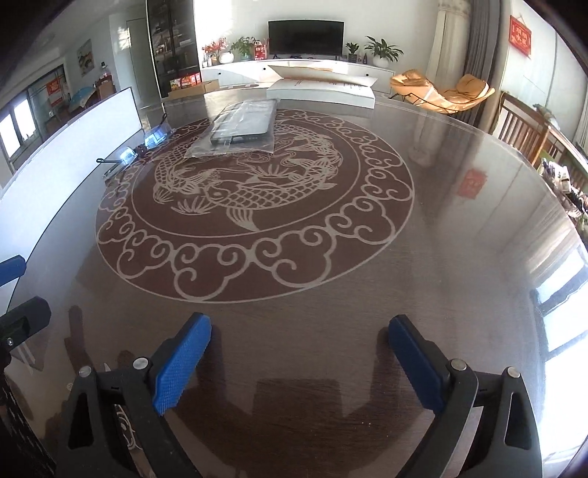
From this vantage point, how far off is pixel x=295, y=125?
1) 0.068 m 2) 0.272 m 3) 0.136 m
2
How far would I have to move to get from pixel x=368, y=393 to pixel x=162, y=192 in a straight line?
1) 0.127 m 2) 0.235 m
2
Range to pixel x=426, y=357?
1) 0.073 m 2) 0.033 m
1
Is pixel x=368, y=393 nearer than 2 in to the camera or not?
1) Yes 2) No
2
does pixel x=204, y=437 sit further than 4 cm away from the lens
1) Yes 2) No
1
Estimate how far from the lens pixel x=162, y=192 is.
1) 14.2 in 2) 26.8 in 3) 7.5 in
3
